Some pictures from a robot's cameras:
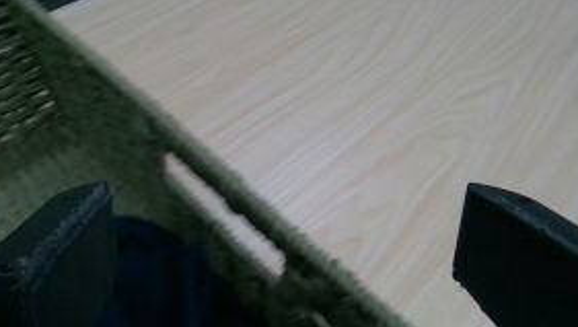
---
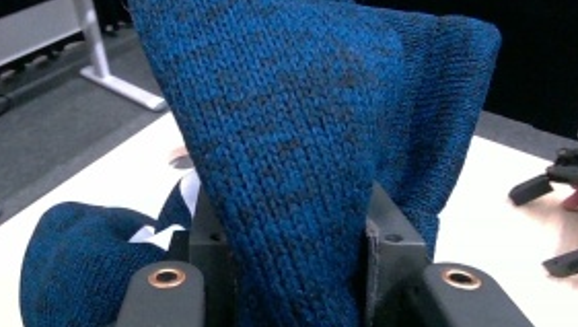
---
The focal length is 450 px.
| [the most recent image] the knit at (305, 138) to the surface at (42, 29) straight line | 189 cm |
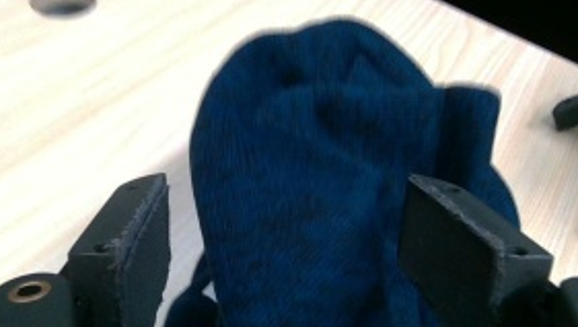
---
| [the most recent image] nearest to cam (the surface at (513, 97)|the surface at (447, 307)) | the surface at (447, 307) |
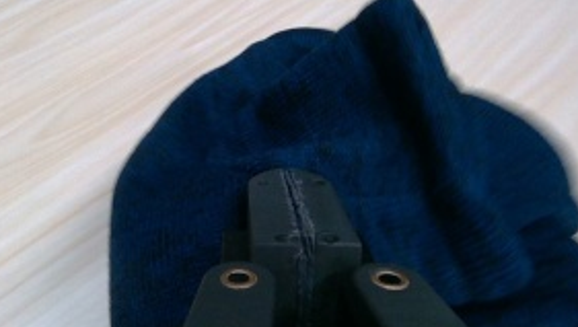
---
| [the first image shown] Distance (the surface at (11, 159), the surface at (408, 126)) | 30 cm |
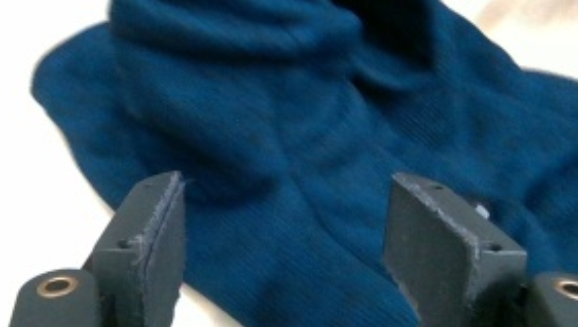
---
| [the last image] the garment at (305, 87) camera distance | 19 cm |
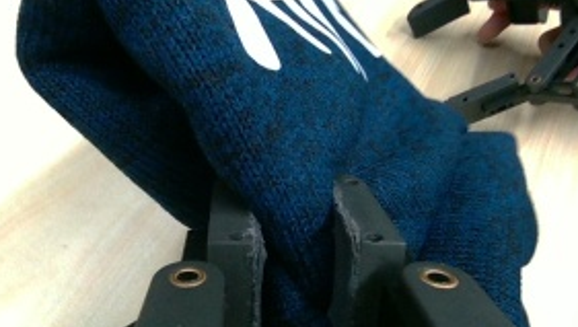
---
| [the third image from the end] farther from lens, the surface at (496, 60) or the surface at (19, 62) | the surface at (496, 60) |
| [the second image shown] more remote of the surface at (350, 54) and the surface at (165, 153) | the surface at (165, 153) |
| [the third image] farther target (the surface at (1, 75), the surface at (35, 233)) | the surface at (1, 75) |
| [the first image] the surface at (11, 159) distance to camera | 30 cm |
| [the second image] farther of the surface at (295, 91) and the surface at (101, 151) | the surface at (101, 151) |
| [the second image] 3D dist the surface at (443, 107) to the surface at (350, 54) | 4 cm |
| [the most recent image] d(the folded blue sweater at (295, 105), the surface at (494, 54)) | 30 cm |
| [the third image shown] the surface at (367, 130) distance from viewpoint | 19 cm |
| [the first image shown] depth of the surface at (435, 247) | 30 cm |
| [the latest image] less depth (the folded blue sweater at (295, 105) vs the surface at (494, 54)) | the folded blue sweater at (295, 105) |
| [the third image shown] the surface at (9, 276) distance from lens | 19 cm |
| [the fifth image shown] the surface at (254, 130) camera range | 17 cm |
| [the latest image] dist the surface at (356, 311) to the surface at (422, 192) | 6 cm |
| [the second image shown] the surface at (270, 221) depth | 8 cm |
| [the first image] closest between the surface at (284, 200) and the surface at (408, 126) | the surface at (284, 200) |
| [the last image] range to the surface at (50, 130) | 22 cm |
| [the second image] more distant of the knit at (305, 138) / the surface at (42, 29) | the surface at (42, 29) |
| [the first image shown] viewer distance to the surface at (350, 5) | 49 cm |
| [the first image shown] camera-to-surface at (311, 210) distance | 31 cm |
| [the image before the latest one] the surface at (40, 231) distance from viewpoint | 17 cm |
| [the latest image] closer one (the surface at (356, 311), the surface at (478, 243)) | the surface at (356, 311) |
